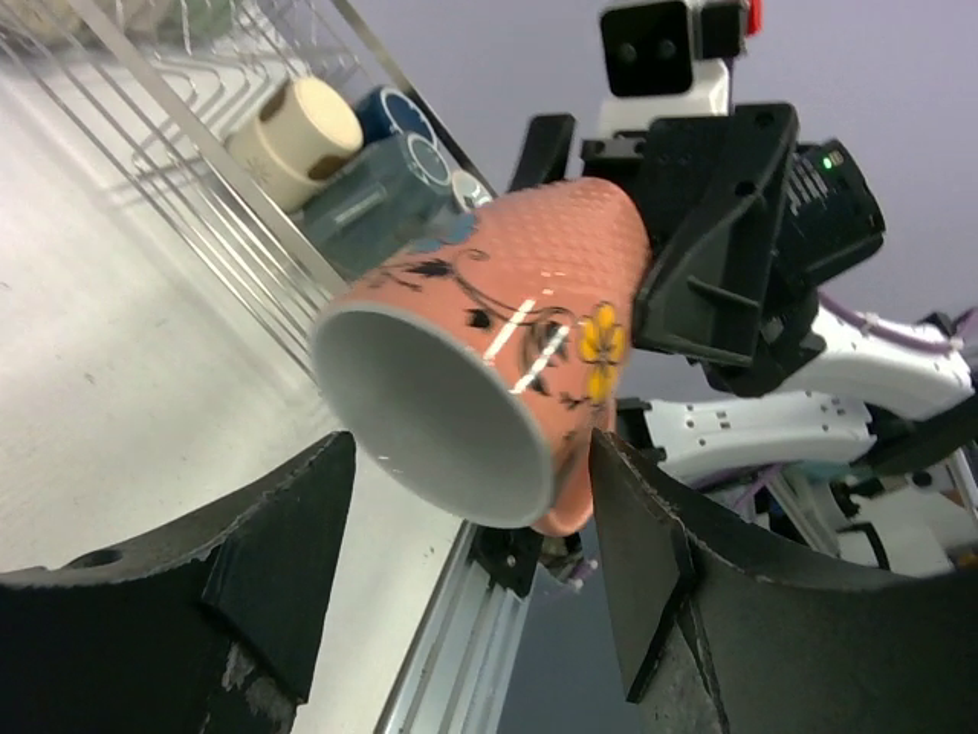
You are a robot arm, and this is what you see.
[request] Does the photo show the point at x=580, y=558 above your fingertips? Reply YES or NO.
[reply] NO
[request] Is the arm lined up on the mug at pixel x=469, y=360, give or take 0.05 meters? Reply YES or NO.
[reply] YES
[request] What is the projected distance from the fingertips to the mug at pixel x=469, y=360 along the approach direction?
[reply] 1 centimeter
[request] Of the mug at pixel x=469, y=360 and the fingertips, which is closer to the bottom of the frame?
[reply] the fingertips
